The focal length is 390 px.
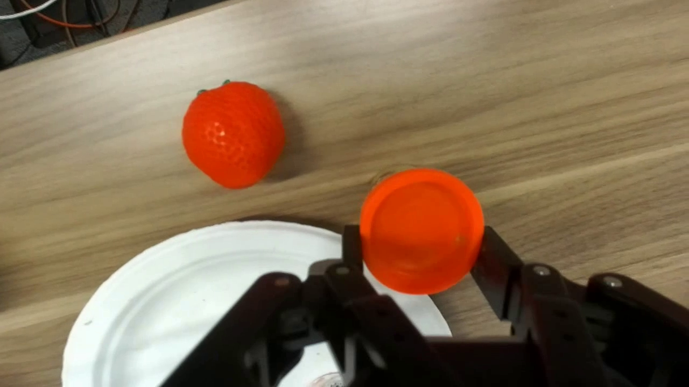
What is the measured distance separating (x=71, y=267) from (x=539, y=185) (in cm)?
25.9

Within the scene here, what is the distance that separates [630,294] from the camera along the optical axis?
11.1 cm

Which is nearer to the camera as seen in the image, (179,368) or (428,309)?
(179,368)

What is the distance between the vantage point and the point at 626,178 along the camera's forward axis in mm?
208

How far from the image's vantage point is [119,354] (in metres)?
0.221

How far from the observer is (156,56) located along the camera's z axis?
0.626 ft

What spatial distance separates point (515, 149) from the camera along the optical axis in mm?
204

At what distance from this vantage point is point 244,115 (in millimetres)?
159

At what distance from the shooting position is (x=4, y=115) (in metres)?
0.197

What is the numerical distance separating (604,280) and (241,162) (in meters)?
0.133

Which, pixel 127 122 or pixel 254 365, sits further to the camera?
pixel 127 122

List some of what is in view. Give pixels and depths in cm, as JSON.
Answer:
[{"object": "orange-lidded tub", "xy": [422, 229], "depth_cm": 15.9}, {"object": "orange fruit-shaped toy", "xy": [233, 135], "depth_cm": 15.8}]

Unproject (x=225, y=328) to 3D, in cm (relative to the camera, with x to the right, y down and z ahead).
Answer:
(-3.0, 3.3, 9.7)

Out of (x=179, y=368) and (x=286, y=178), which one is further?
(x=286, y=178)

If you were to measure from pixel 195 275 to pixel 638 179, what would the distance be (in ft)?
0.776

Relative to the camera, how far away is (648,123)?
20.1 cm

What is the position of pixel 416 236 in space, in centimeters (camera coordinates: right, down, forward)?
(2.9, 1.6, 16.0)
